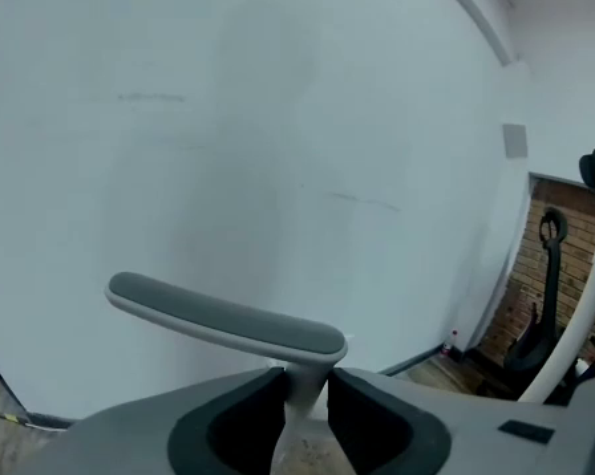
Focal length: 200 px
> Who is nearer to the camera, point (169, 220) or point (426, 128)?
Point (169, 220)
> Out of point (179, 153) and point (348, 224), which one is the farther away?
Point (348, 224)
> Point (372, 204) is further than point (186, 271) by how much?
15.7cm
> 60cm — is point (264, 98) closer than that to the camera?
Yes
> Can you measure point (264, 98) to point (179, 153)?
21.2cm
